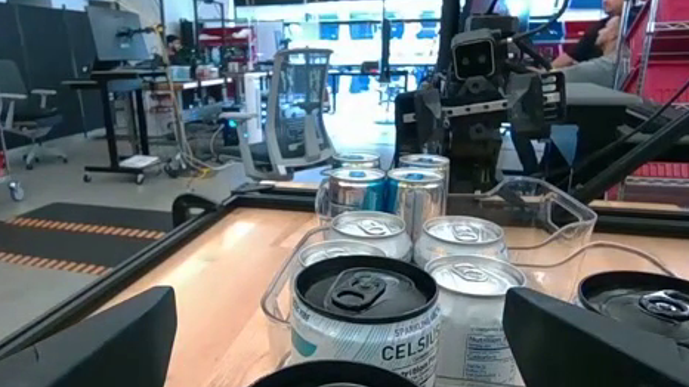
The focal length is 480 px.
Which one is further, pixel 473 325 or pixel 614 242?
pixel 614 242

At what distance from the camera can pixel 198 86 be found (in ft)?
16.367

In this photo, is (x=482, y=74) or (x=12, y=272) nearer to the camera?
(x=482, y=74)

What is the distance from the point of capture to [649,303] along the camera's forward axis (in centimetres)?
17.3

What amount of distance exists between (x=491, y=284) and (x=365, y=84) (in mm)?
4154

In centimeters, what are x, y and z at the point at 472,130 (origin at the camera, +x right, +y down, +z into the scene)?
(15.1, -7.4, 58.8)

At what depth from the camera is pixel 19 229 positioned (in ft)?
10.803

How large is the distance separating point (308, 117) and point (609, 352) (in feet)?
10.588

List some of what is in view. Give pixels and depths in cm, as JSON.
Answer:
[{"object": "dark-topped can", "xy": [371, 322], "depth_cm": 16.2}]

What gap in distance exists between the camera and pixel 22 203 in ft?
12.731

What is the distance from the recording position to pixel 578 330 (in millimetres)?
86

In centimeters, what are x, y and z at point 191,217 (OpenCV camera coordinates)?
(-24.7, 3.9, 75.7)

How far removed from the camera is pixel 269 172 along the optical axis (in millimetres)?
3255

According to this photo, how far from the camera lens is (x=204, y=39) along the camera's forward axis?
4.974 metres

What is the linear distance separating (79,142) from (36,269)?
3.421m

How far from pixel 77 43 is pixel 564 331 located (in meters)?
6.251

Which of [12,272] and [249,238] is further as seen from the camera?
[12,272]

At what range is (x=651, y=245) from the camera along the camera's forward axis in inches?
26.49
